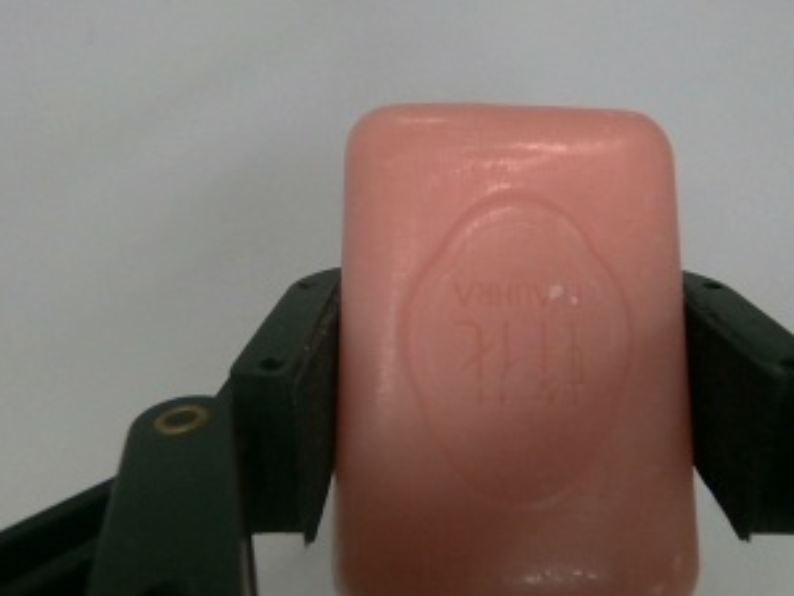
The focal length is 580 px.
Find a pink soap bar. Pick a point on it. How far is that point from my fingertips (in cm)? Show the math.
Where the fingertips would meet: at (494, 311), depth ≈ 11.2 cm
Pink soap bar: at (514, 425), depth ≈ 7.8 cm
Forward = object depth - fingertip depth = 7.8 - 11.2 = -3.4 cm
Right of the fingertips ≈ 0.0 cm
Down from the fingertips ≈ 1.3 cm
Total distance = √(forward² + right² + down²) = √((-3.4)² + 0.0² + 1.3²) = 3.6 cm
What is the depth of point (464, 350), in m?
0.08
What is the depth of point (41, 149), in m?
0.17
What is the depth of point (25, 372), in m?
0.15
